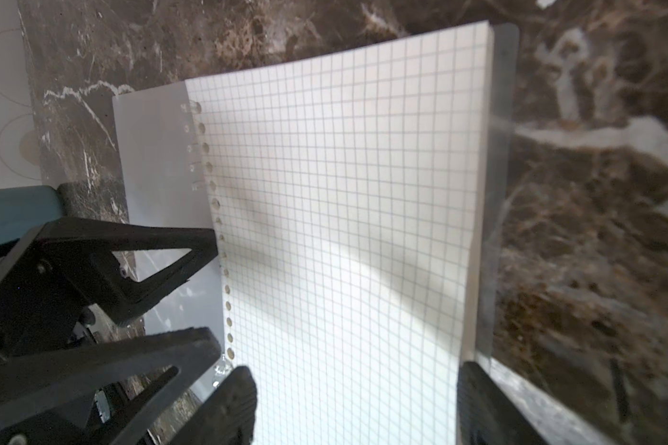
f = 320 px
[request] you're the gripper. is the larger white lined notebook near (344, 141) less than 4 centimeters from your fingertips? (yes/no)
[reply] no
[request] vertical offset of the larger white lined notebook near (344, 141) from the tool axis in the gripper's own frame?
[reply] up: 5.2 centimeters
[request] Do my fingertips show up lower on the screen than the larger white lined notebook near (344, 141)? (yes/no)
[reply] yes
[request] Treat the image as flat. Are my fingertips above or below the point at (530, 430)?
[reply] above
